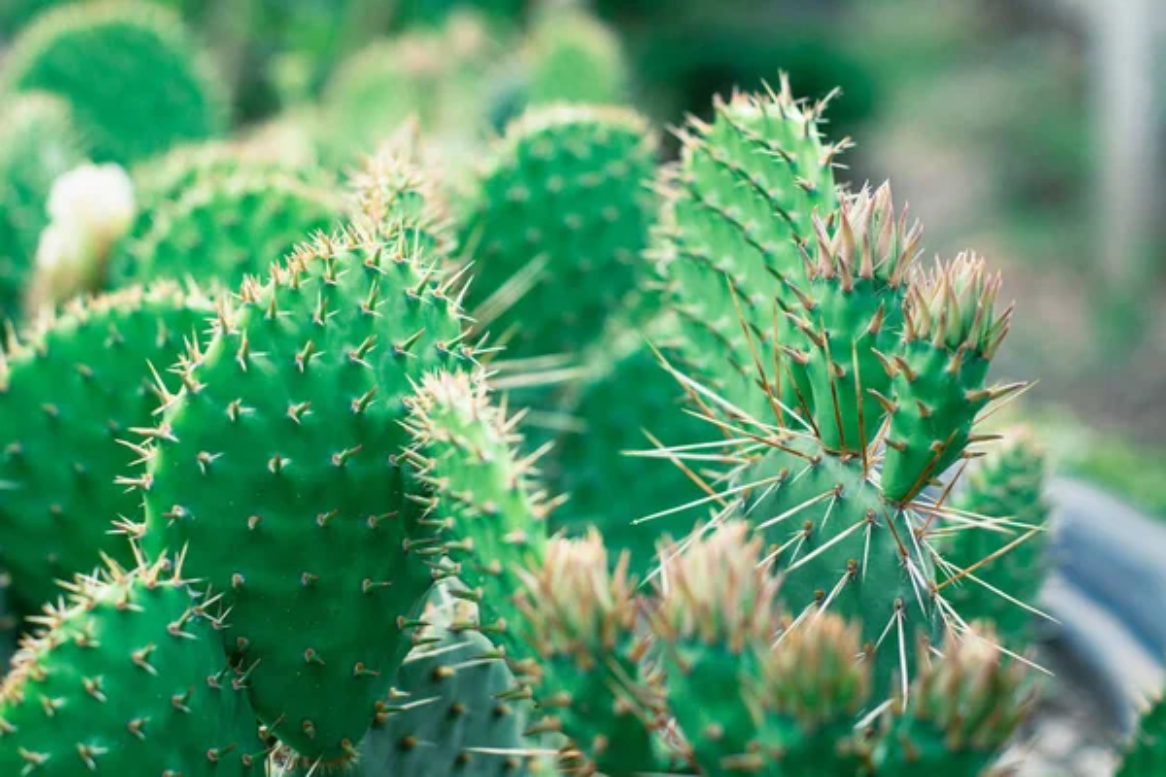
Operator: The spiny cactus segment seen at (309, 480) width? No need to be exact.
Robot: About 7 centimeters, judging by the image.
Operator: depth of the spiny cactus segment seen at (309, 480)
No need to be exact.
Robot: The depth is 46 centimeters.
